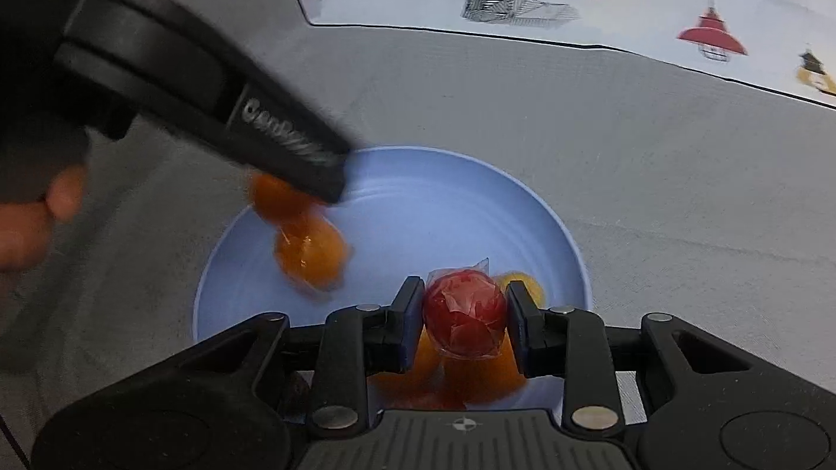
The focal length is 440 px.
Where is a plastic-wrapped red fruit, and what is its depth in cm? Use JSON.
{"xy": [464, 305], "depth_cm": 12.1}
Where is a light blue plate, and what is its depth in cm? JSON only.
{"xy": [418, 209], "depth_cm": 25.5}
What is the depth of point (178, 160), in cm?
29.9
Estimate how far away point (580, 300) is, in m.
0.197
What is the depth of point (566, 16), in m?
0.428
